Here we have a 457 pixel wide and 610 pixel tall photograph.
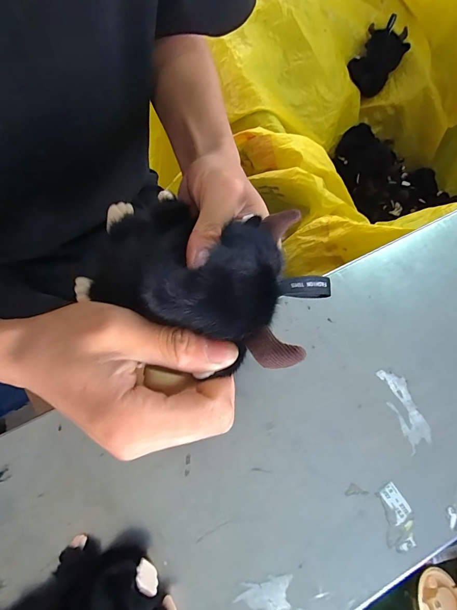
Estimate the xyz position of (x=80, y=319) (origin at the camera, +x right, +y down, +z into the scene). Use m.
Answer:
(-0.076, 0.008, 0.175)

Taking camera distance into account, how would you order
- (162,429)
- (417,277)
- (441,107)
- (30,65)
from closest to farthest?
(162,429)
(30,65)
(417,277)
(441,107)

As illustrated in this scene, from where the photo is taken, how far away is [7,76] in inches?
9.31

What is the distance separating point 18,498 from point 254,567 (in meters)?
0.190

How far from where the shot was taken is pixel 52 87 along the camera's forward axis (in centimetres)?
26.2

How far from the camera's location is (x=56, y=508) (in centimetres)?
26.6

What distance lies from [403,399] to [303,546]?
0.147 meters

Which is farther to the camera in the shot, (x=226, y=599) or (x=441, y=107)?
(x=441, y=107)

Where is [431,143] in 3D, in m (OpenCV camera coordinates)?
(0.489, -0.389, 0.820)

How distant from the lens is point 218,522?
0.265 m

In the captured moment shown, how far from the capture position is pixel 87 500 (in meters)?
0.268

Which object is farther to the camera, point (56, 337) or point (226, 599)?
point (226, 599)

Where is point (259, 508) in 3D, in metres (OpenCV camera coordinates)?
(0.025, 0.162, 0.270)

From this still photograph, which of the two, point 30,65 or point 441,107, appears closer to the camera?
point 30,65

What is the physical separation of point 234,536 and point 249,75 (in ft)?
2.319

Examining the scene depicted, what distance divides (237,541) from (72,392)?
19.0 cm

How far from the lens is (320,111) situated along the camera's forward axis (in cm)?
69.2

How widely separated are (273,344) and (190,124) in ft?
0.705

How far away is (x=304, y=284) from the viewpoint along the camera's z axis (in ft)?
0.595

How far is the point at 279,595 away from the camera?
0.829ft

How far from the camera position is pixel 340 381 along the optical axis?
303 mm

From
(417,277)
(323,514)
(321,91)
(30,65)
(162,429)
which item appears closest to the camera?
(162,429)

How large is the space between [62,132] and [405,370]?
0.371 metres
